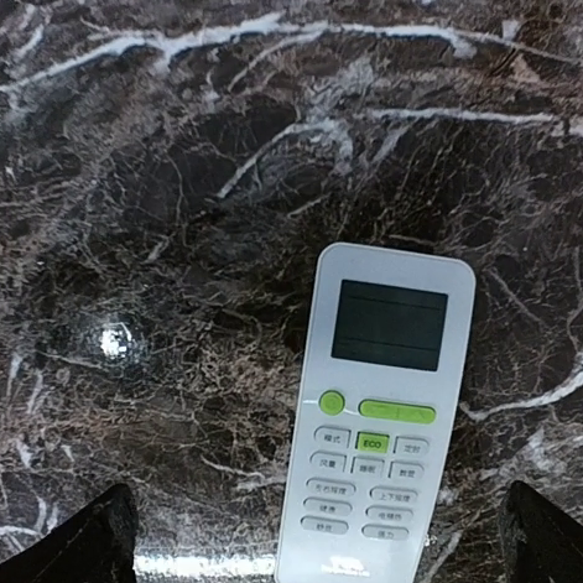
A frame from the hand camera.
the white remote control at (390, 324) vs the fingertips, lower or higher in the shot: higher
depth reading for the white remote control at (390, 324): 14.1 centimeters
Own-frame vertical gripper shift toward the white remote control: up
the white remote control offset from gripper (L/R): 2.4 centimeters to the right
